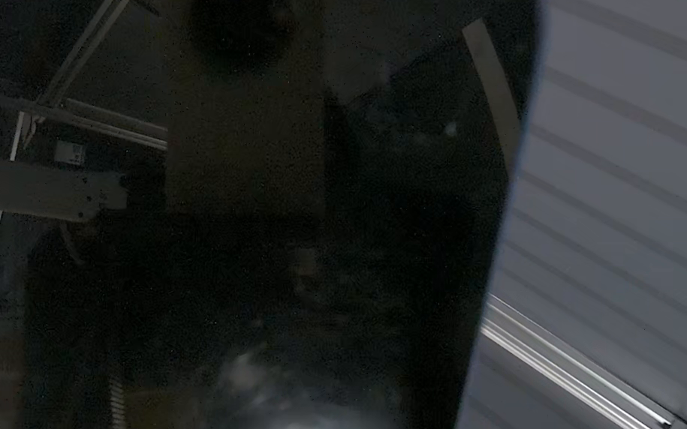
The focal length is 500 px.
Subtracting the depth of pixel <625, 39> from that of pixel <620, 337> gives 9 inches.
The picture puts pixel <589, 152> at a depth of 19 inches.
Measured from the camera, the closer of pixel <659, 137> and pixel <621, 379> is pixel <659, 137>.
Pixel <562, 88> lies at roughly 18 inches from the camera.
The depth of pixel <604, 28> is 16 inches.
